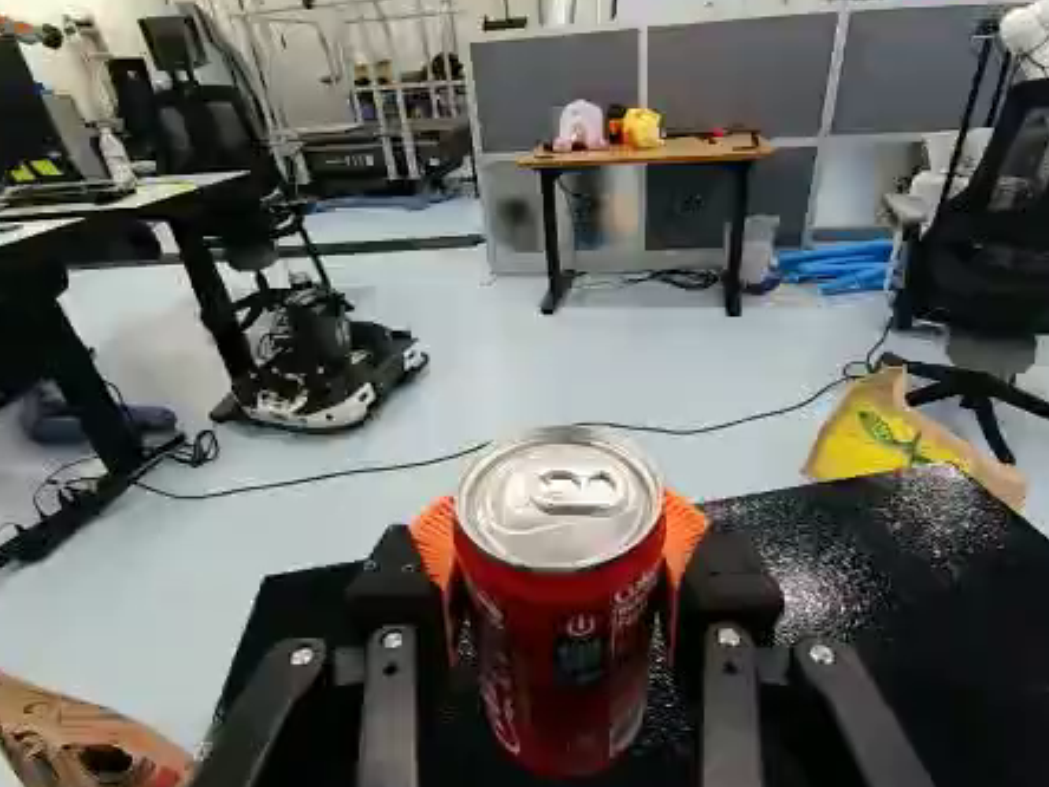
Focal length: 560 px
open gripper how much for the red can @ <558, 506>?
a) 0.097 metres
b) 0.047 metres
b) 0.047 metres
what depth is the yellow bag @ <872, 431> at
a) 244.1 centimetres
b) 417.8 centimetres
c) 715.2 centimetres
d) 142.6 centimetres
d) 142.6 centimetres
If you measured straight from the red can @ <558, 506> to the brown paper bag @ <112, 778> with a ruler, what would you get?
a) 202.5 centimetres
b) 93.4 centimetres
b) 93.4 centimetres
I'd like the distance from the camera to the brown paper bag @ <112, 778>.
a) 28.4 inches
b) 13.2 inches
a) 28.4 inches
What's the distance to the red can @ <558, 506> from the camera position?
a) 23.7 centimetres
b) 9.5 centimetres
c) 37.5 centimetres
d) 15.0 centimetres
d) 15.0 centimetres
